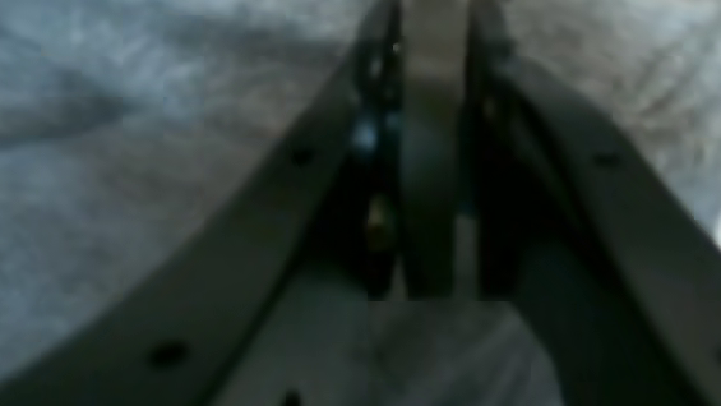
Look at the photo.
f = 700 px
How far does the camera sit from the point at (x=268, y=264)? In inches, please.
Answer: ~2.8 in
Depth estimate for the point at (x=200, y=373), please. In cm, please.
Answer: ~6.0 cm
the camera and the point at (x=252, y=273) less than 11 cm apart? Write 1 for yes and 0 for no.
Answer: 1
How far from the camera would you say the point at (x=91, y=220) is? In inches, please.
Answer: ~7.5 in
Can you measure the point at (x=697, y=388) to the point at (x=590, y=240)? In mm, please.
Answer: ~21 mm
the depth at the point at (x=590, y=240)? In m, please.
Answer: ~0.072 m
